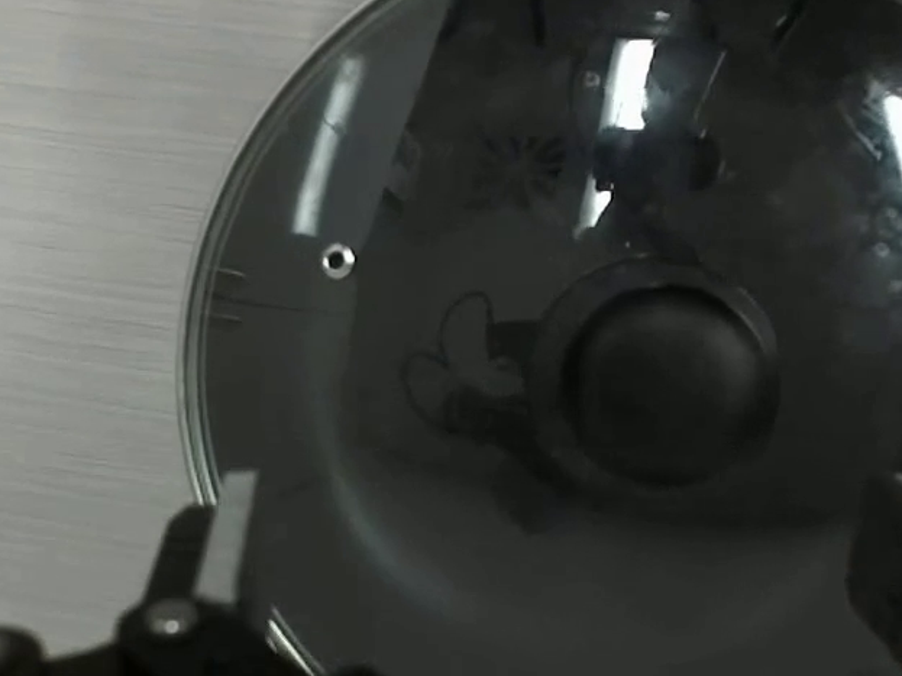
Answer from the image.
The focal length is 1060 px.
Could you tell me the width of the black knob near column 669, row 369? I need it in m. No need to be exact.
0.04 m

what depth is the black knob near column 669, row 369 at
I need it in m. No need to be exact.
0.23 m

